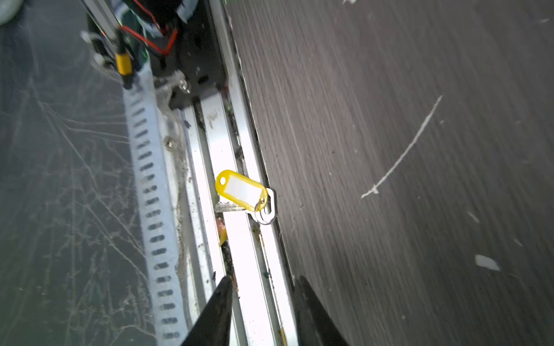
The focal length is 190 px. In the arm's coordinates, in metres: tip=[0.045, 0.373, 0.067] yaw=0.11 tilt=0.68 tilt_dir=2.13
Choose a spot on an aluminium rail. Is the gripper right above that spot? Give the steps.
Aluminium rail: pixel (237, 254)
Spot straight below the gripper: (286, 256)
Offset right in the picture ≈ -0.039 m
Offset up in the picture ≈ -0.002 m
Picture right, in the arm's axes = (cos(yaw), sin(yaw)) = (cos(0.11), sin(0.11)) = (0.994, 0.110)
Picture up, in the arm's axes = (-sin(yaw), cos(yaw)) = (-0.110, 0.994)
Move = offset right × picture right + offset up × picture up = -0.039 × (0.994, 0.110) + (-0.002) × (-0.110, 0.994) = (-0.039, -0.006) m
Target = tip + move = (0.045, 0.373) + (-0.039, -0.006) = (0.006, 0.367) m
Length of the move = √((-0.039)² + (-0.006)²) = 0.039 m
Lined up (within 0.02 m)? 0.039 ≥ 0.02, so no
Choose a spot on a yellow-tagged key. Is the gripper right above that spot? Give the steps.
Yellow-tagged key: pixel (241, 190)
Spot straight below the gripper: (286, 256)
Offset right in the picture ≈ -0.035 m
Offset up in the picture ≈ 0.047 m
Picture right, in the arm's axes = (cos(yaw), sin(yaw)) = (cos(0.11), sin(0.11)) = (0.994, 0.110)
Picture up, in the arm's axes = (-sin(yaw), cos(yaw)) = (-0.110, 0.994)
Move = offset right × picture right + offset up × picture up = -0.035 × (0.994, 0.110) + 0.047 × (-0.110, 0.994) = (-0.040, 0.043) m
Target = tip + move = (0.045, 0.373) + (-0.040, 0.043) = (0.005, 0.416) m
Length of the move = √((-0.040)² + 0.043²) = 0.059 m
Lined up (within 0.02 m)? 0.059 ≥ 0.02, so no
